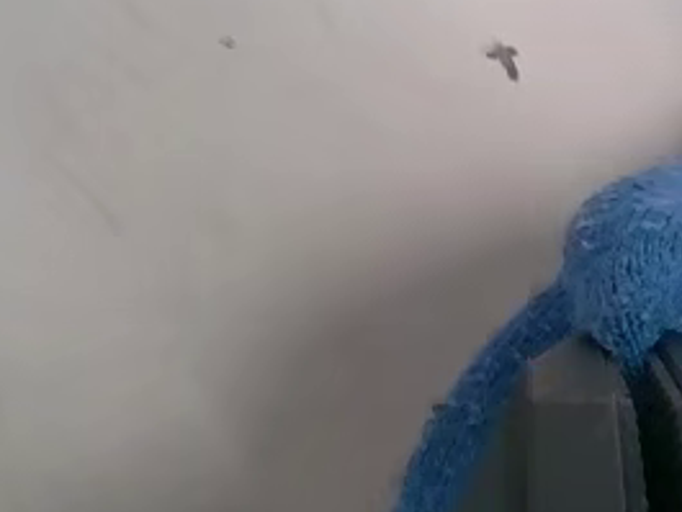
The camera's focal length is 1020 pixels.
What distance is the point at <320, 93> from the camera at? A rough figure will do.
approximately 6 inches
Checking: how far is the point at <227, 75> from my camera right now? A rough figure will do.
approximately 6 inches
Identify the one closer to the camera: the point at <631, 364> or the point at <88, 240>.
the point at <631, 364>
